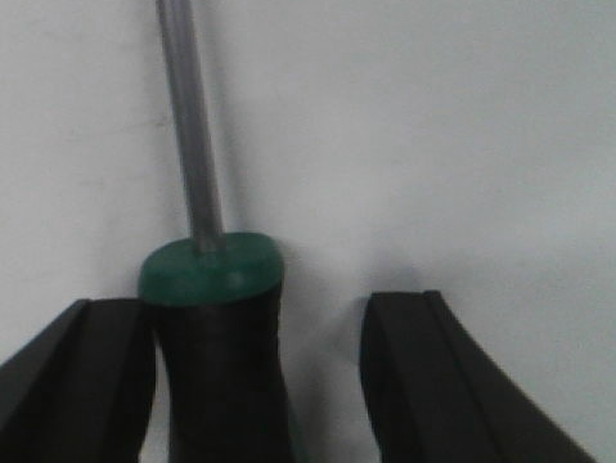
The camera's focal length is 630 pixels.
| depth reading for pixel (x=64, y=299) | 12.4 cm. |
| front-most of pixel (x=436, y=346), pixel (x=310, y=381) | Pixel (x=436, y=346). |
| pixel (x=336, y=290) observed depth | 12.5 cm. |
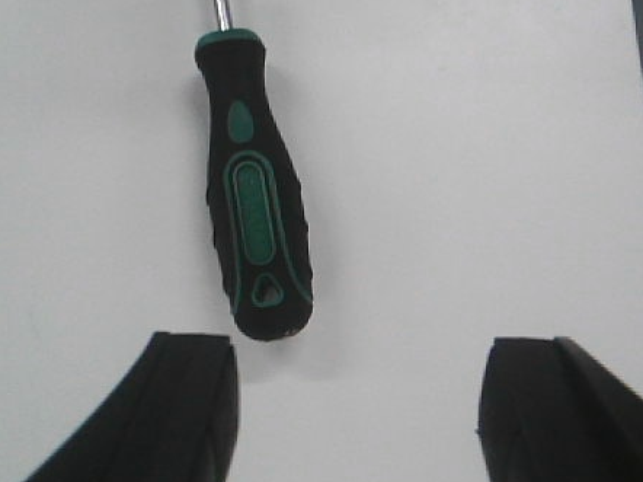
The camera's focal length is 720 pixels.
| depth reading for pixel (x=173, y=455) | 8.9 cm. |
| front-most of pixel (x=258, y=12), pixel (x=488, y=390) | Pixel (x=488, y=390). |
| pixel (x=106, y=356) observed depth | 28.5 cm. |
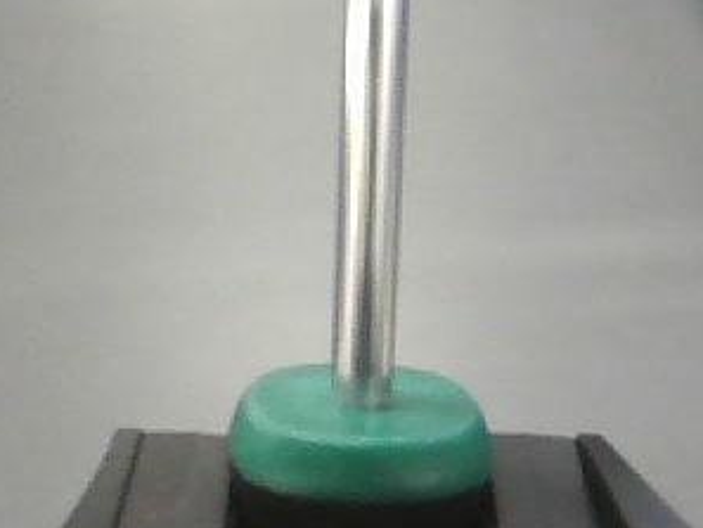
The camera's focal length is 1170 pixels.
| depth reading for pixel (x=661, y=453) | 159.3 cm. |
| front-most of pixel (x=588, y=216), pixel (x=143, y=410) | Pixel (x=143, y=410). |
| pixel (x=114, y=460) observed depth | 10.6 cm. |
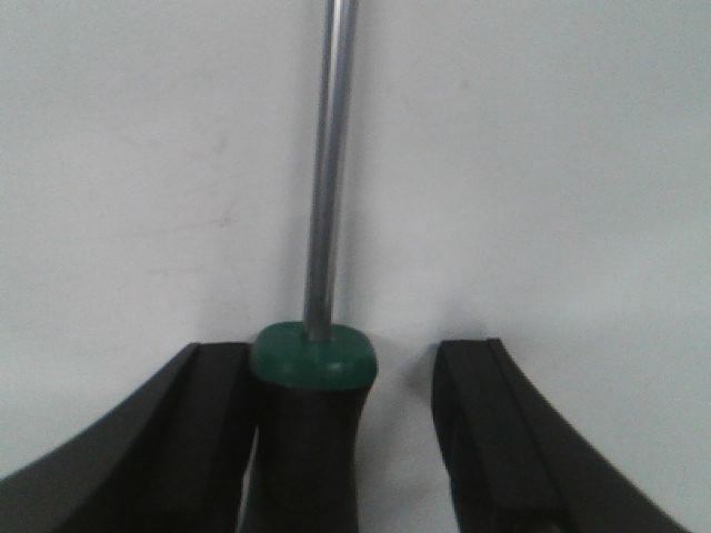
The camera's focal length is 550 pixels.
| depth reading for pixel (x=588, y=63) | 11.4 cm. |
| pixel (x=218, y=232) observed depth | 12.1 cm. |
